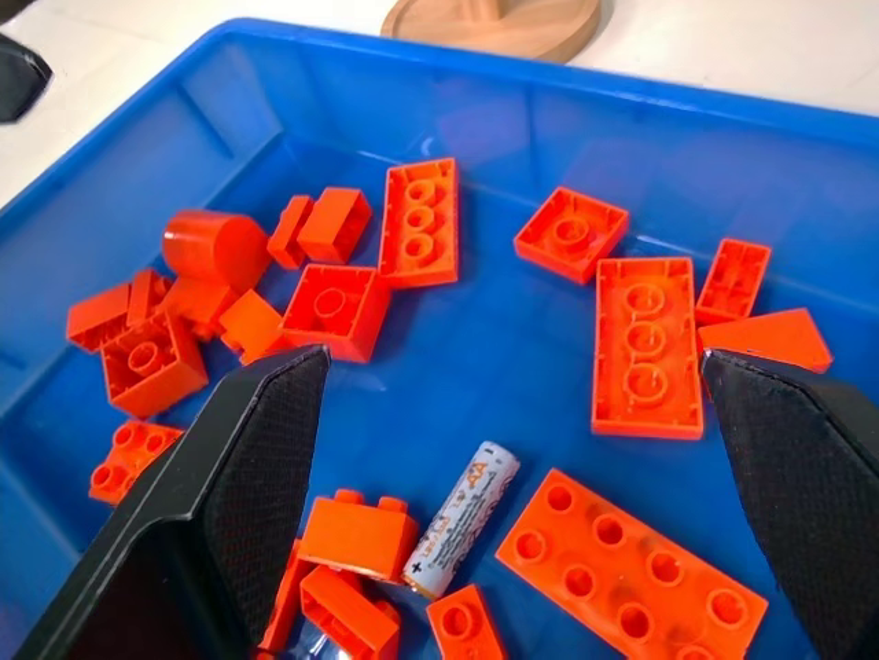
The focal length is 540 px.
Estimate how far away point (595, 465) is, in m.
0.161
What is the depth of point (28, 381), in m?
0.233
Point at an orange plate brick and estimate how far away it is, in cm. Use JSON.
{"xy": [646, 594], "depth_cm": 13.0}
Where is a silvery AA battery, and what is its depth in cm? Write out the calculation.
Position in the image: (447, 542)
Edges: (417, 590), (503, 449)
Apparent size = sqrt((503 - 417)^2 + (590 - 449)^2) = 165 px
Actual size: about 4.5 cm
Depth = focal length * actual size / apparent size = 540 * 4.5 / 165 = 14.7 cm
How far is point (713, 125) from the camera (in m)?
0.153
